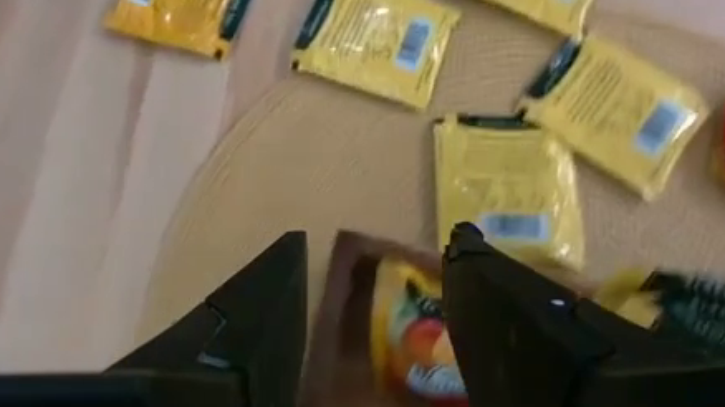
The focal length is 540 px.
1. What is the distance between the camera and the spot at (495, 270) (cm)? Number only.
8.8
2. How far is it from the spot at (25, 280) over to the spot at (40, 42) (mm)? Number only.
136
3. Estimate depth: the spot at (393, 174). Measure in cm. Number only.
26.3
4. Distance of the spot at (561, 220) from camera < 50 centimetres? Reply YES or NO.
YES.
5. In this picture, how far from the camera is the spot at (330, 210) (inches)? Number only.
10.2
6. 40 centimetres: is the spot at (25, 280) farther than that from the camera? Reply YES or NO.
NO.
